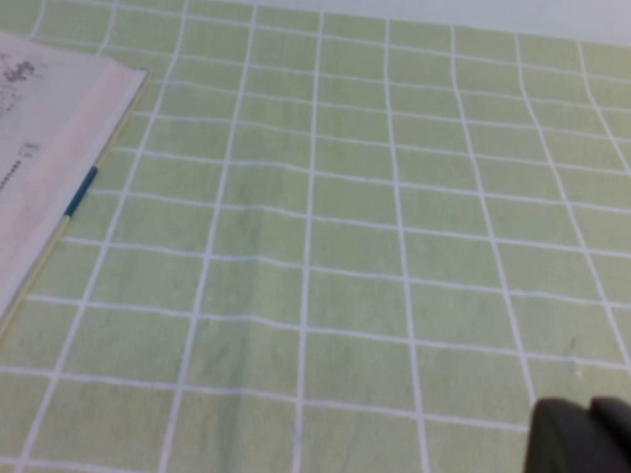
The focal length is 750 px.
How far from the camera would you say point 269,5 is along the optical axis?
22.12 inches

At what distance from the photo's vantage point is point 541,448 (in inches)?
4.36

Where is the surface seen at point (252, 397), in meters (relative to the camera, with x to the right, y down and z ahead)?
(-0.025, 0.063, 0.293)

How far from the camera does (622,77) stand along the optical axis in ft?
1.857

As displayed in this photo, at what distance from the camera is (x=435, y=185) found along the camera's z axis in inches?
16.73

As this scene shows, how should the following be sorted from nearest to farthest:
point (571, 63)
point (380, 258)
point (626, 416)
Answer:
point (626, 416)
point (380, 258)
point (571, 63)

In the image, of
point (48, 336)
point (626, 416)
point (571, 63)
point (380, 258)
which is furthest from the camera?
point (571, 63)

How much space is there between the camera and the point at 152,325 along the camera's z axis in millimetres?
314

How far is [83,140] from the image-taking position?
404 mm

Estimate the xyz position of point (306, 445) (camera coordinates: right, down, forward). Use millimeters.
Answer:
(-3, 78, 280)

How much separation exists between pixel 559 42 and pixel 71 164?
392mm

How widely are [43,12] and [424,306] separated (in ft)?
1.114

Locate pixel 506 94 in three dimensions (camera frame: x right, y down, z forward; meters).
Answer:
(0.130, -0.097, 0.522)

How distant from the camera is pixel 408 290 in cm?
35.4

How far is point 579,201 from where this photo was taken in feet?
1.420

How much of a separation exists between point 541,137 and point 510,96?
0.050 meters

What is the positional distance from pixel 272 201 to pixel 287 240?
32 millimetres

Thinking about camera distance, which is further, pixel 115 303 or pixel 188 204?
pixel 188 204

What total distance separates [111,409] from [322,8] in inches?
15.08

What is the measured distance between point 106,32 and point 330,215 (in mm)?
226

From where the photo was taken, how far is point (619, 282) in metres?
0.383

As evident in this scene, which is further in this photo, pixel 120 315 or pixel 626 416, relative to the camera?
pixel 120 315
